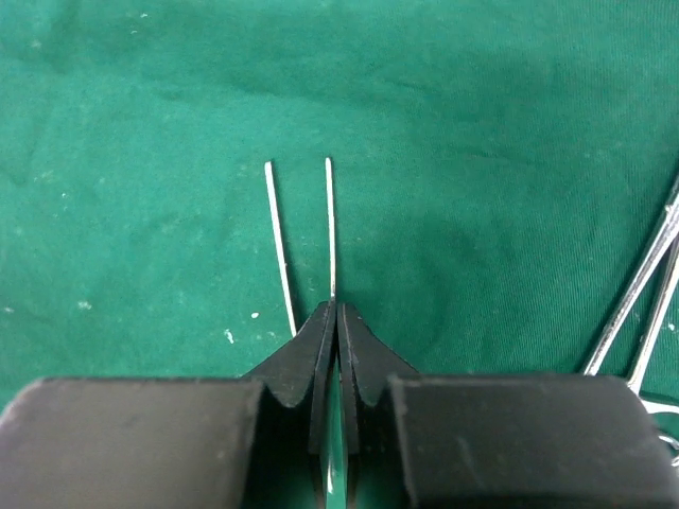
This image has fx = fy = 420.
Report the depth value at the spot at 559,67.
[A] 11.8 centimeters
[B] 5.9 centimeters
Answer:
A
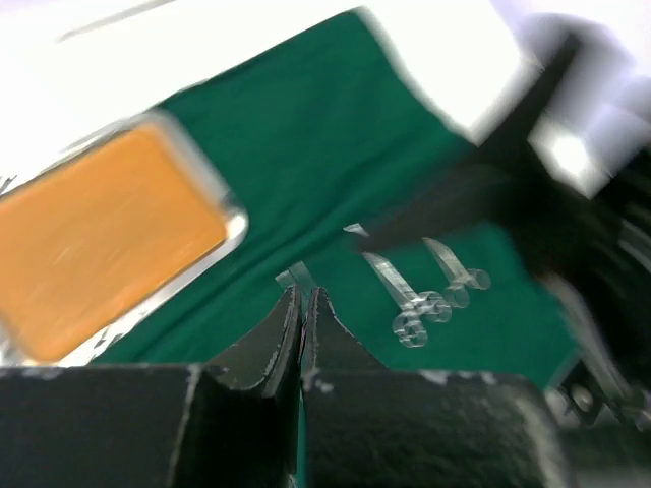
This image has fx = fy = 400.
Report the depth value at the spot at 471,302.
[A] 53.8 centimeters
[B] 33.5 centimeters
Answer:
A
